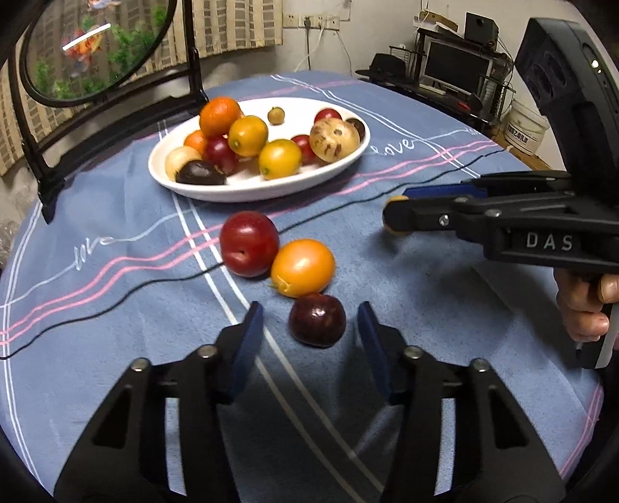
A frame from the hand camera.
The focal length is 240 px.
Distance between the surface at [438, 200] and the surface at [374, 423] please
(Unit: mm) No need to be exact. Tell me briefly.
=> About 121 millimeters, straight-line.
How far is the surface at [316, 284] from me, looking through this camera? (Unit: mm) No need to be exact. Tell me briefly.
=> 134 millimeters from the camera.
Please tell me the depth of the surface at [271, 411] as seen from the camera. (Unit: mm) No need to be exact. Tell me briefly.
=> Roughly 102 millimeters.
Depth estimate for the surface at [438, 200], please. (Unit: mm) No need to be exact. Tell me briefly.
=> Roughly 106 millimeters.
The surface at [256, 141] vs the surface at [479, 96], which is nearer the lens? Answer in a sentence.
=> That would be the surface at [256, 141].
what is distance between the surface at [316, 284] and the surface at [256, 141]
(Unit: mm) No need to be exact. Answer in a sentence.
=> I'd say 132 millimeters.
